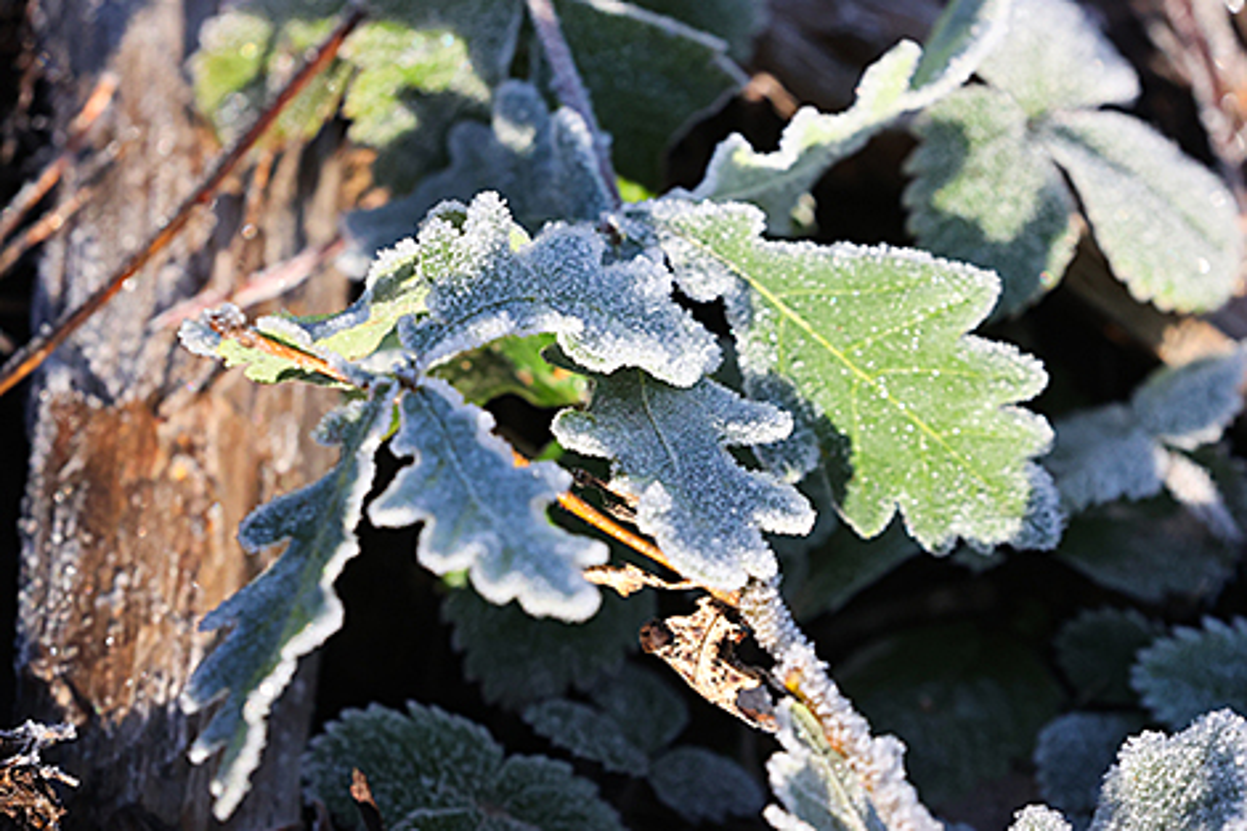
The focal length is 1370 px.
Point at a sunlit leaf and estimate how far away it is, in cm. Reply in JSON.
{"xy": [879, 373], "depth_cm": 20.9}
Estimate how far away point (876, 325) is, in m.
0.208
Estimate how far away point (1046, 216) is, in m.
0.255
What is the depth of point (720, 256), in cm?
21.0
